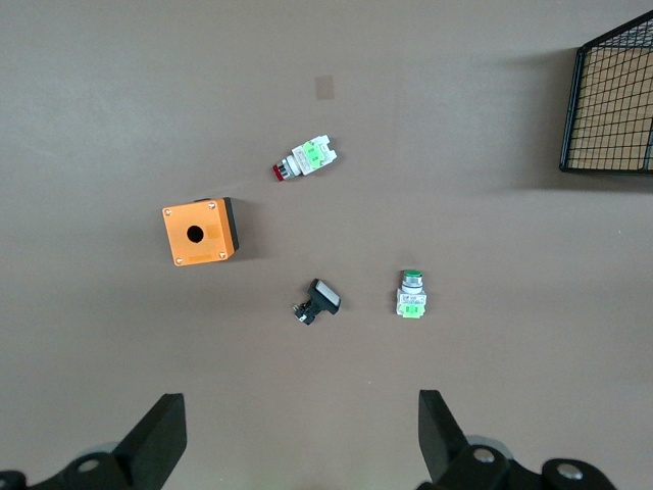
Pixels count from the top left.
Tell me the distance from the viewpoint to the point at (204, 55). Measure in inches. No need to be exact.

20

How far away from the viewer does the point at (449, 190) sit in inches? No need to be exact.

21

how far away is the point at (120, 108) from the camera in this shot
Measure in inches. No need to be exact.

21

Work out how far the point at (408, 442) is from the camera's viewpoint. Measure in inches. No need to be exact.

25

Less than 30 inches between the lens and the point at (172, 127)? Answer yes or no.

yes

